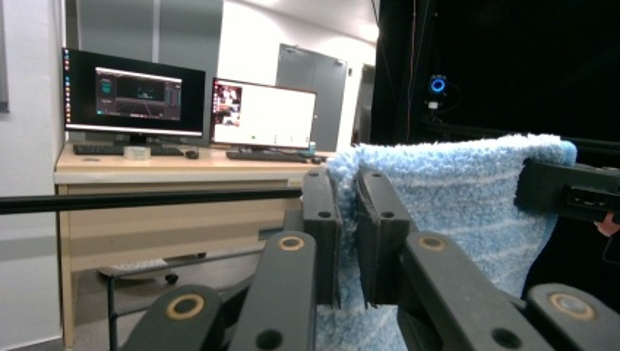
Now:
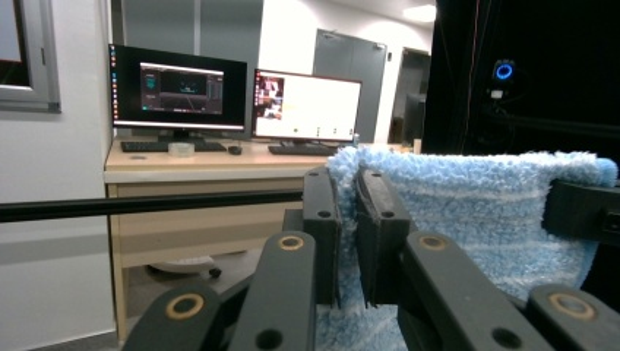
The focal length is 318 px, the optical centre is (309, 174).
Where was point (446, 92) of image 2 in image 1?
[389, 103]
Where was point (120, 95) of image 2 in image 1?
[73, 99]
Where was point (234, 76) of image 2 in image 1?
[192, 84]
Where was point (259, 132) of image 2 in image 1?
[217, 138]
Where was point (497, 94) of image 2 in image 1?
[434, 105]
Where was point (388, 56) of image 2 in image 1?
[348, 71]
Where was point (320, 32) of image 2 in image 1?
[283, 47]
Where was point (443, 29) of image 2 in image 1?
[384, 47]
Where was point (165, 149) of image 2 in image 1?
[121, 153]
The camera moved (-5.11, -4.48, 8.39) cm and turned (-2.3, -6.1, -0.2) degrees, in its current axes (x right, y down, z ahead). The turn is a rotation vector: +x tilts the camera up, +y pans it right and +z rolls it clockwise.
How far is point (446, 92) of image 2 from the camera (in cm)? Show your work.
Same point in image 1: (389, 103)
Lens distortion: small
Without the rotation = (389, 103) rotated by (2.3, 6.1, 0.2) degrees = (427, 87)
Shift in x = 427 - 446 = -19 px
Pixels from centre = 427 - 309 = 118 px
Depth = (focal length * move right - pixels from centre * move ahead) / shift = (318 * (-5.11) - 118 * 8.39) / (-19) = (-1624.98 - 990.02) / (-19) = -2615 / (-19) = 137.6 cm
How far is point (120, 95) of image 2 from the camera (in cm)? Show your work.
Same point in image 1: (73, 99)
Lens distortion: small
Without the rotation = (73, 99) rotated by (2.3, 6.1, 0.2) degrees = (120, 90)
Shift in y = 90 - 95 = -5 px, too small to triangulate
Depth ~ 138.0 cm
